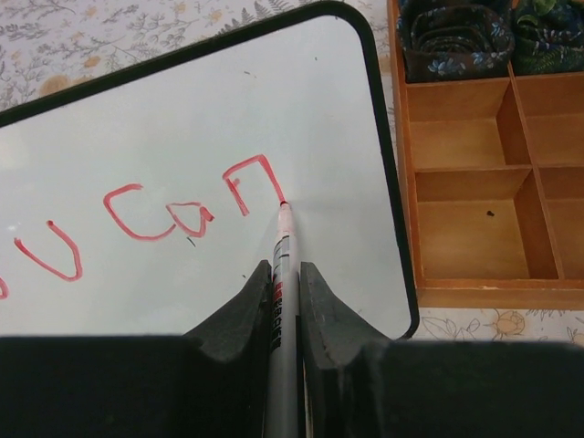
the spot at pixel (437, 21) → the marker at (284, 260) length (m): 0.303
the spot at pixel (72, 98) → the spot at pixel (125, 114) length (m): 0.021
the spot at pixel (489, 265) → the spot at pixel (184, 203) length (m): 0.227
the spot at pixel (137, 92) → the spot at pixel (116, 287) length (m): 0.104
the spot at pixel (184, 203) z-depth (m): 0.189
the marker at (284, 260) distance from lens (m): 0.151
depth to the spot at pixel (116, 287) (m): 0.208
